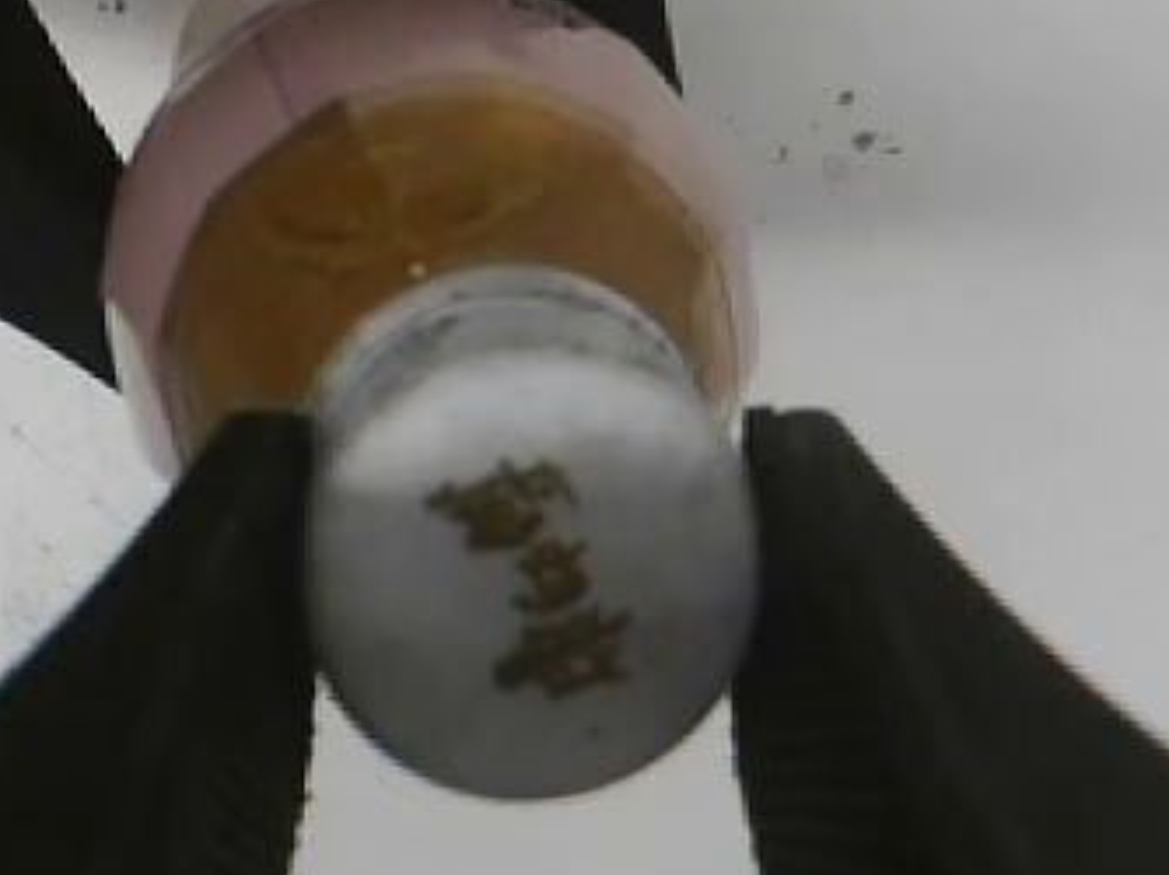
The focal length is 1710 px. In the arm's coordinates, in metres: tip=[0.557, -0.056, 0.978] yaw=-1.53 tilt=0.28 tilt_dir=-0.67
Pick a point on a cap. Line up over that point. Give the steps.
Cap: pixel (533, 572)
Spot straight below the gripper: (534, 548)
Error right in the picture ≈ -0.005 m
Error up in the picture ≈ 0.008 m
Picture right, in the arm's axes = (cos(yaw), sin(yaw)) = (cos(-1.53), sin(-1.53)) = (0.041, -0.999)
Picture up, in the arm's axes = (-sin(yaw), cos(yaw)) = (0.999, 0.041)
Move = error right * picture right + error up * picture up = -0.005 * (0.041, -0.999) + 0.008 * (0.999, 0.041) = (0.008, 0.005) m
New position = tip + move = (0.557, -0.056) + (0.008, 0.005) = (0.565, -0.051) m
Length of the move = sqrt(0.008^2 + 0.005^2) = 0.009 m
Lined up before the move (within 0.02 m)? 0.009 < 0.02, so yes
